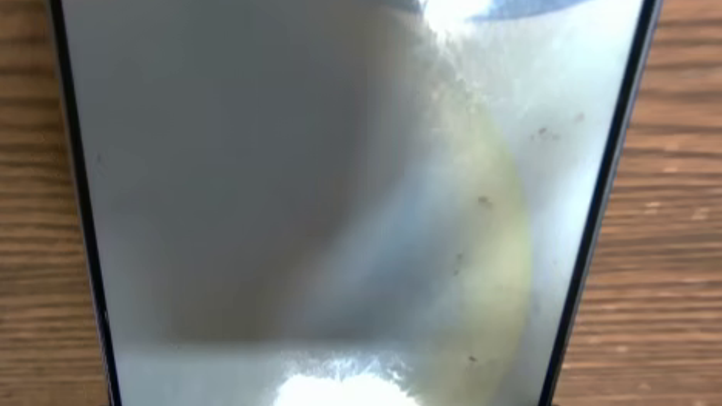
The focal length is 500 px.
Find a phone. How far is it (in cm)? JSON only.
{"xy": [347, 135], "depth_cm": 7.2}
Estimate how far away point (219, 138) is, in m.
0.072
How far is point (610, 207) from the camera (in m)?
0.121
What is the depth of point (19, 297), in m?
0.131
